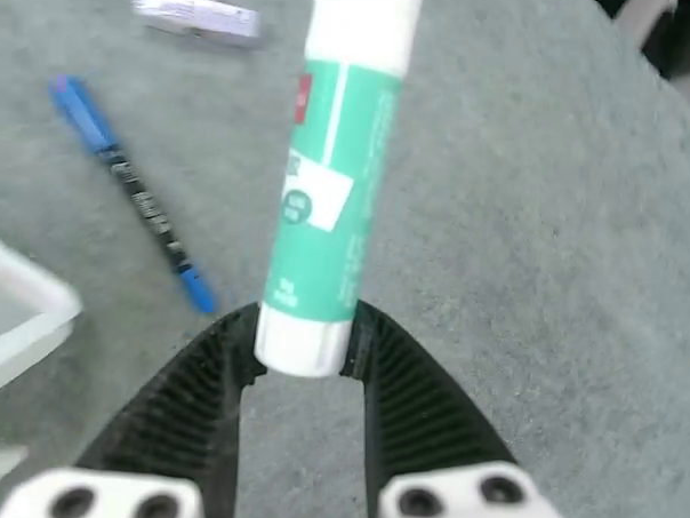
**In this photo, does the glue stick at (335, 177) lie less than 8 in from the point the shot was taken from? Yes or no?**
Yes

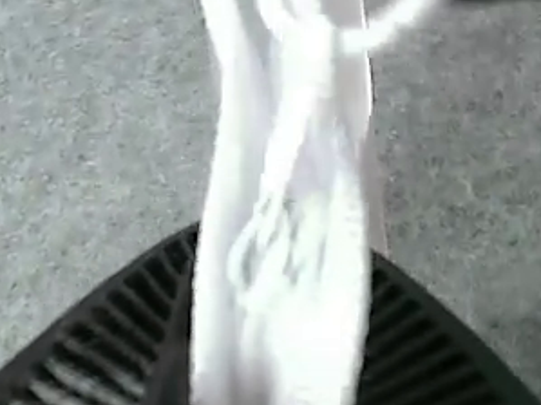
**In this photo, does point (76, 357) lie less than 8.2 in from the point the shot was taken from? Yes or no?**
Yes

